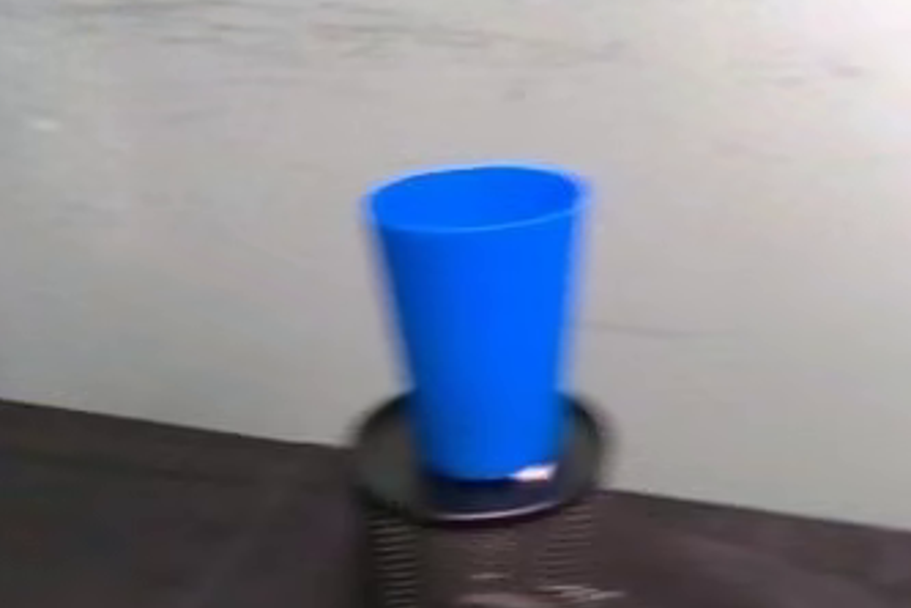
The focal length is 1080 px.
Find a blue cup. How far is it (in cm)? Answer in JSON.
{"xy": [477, 242], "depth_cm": 27.9}
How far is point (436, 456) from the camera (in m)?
0.325
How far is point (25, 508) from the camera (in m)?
0.487
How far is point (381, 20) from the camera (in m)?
0.698
